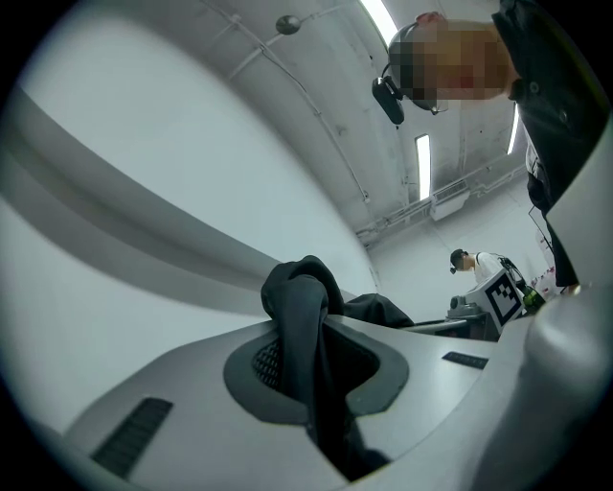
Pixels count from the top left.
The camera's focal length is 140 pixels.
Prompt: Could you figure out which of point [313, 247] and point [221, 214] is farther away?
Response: Point [313, 247]

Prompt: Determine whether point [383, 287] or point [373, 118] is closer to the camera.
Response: Point [373, 118]

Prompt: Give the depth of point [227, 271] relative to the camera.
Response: 43.9 cm

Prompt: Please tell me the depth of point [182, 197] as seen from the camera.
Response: 24.4 cm

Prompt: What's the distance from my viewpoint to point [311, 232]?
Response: 80.6 cm

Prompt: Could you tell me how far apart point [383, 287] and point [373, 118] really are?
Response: 313.9 cm

